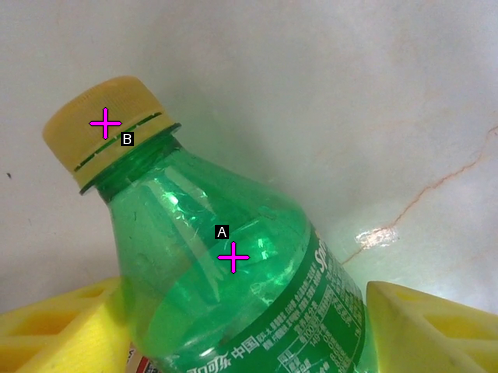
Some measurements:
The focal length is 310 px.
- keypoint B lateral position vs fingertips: Left by 3.4 centimeters.
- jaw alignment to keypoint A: Left by 0.4 centimeters / up by 2.9 centimeters.
